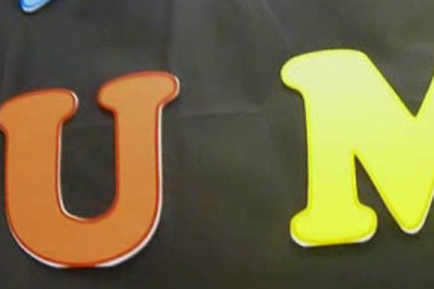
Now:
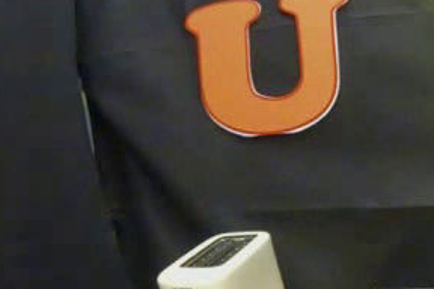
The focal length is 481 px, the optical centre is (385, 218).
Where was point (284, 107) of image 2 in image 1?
[96, 232]
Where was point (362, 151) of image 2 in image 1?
out of view
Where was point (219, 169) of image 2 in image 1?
out of view
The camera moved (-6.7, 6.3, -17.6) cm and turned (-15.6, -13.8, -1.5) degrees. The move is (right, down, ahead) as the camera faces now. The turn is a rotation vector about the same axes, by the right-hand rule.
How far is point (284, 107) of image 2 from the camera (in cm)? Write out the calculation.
In image 1: (96, 232)
Lens distortion: too large to triangulate
Depth by eye ≈ 78.5 cm
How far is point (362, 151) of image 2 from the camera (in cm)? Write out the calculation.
In image 1: out of view, so can't triangulate
Depth by eye ≈ 79.1 cm
